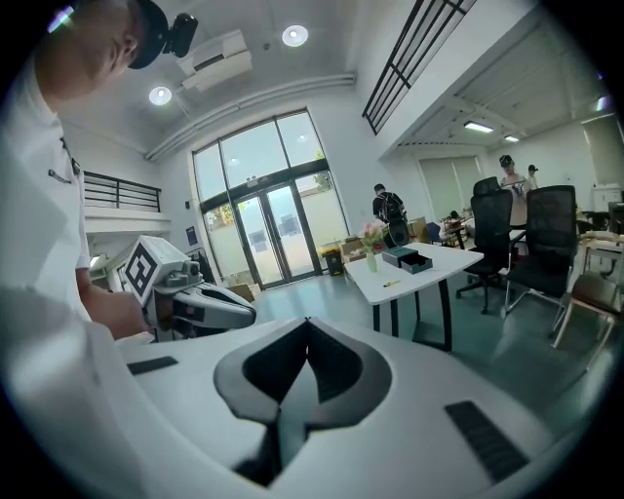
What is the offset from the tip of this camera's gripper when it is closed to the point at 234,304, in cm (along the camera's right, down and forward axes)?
(-9.5, 2.7, 7.1)

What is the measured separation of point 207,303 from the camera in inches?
5.93

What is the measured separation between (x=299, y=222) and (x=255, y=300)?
7.023ft

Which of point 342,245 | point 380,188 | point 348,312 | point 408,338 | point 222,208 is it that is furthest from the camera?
point 222,208

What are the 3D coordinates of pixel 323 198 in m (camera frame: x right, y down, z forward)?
(0.343, -1.204, 3.629)

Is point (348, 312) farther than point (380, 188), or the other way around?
point (380, 188)

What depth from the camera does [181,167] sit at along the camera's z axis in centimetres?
309.8

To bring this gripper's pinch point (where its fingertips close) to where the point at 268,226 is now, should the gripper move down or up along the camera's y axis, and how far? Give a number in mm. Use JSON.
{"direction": "up", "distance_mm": 531}

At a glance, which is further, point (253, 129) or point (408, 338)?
point (253, 129)

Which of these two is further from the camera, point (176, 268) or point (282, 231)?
point (282, 231)

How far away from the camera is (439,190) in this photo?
129.60 inches

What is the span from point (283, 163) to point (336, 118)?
1897mm

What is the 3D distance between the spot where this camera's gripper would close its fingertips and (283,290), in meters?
3.458

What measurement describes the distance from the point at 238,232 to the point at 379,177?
3.853 meters

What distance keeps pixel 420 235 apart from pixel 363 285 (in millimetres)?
3621

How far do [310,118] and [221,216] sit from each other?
12.016 ft

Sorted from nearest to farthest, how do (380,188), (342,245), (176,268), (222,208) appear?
(176,268)
(380,188)
(342,245)
(222,208)

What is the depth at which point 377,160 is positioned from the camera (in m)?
3.221

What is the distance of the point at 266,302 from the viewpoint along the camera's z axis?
2.874 m

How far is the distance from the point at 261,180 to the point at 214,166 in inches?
62.17

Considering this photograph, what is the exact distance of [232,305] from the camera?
0.564 ft

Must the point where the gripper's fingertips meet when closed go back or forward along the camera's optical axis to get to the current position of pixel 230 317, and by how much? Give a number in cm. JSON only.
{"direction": "forward", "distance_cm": 5.2}

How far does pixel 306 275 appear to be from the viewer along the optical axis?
3759 mm

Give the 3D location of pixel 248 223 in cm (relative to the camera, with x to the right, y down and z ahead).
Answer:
(-159.1, -56.2, 360.1)

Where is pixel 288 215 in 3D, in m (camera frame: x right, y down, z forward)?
(-0.546, -0.746, 3.629)

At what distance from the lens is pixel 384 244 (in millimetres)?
2627

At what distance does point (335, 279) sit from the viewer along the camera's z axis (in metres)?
3.214
